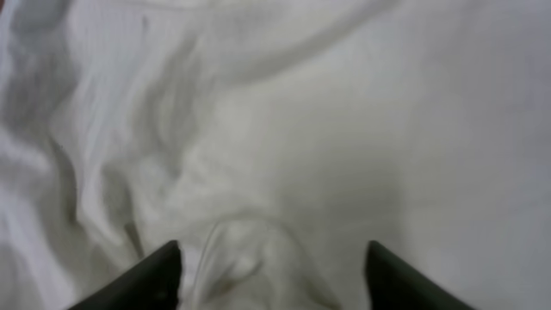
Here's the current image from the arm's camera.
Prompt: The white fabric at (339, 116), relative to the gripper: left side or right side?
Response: Right, that's it.

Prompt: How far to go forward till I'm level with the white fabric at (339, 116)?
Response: Something like 0.08 m.

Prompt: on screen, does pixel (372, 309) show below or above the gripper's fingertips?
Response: Pixel (372, 309) appears below the gripper's fingertips in the image.

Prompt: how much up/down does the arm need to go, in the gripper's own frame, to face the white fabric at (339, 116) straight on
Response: 0.02 m up.

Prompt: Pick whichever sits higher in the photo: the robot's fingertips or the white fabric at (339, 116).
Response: The white fabric at (339, 116) is higher in the photo.

